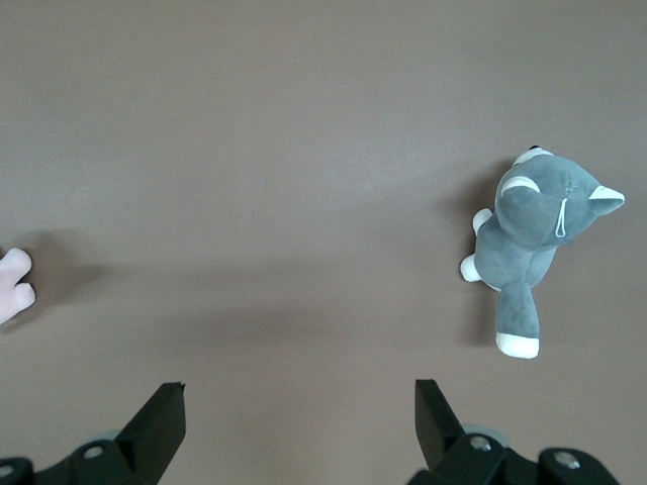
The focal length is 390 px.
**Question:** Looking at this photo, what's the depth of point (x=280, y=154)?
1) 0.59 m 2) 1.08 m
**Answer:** 1

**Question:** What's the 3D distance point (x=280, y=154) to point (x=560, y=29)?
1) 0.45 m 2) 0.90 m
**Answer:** 1

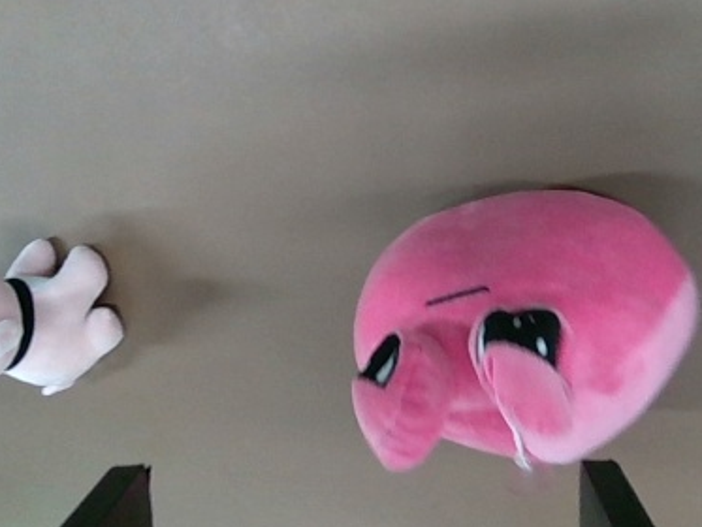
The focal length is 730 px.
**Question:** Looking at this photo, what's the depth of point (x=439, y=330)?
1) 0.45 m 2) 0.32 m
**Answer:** 2

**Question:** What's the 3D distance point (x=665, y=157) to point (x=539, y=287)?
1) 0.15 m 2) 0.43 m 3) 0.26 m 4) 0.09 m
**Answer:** 1

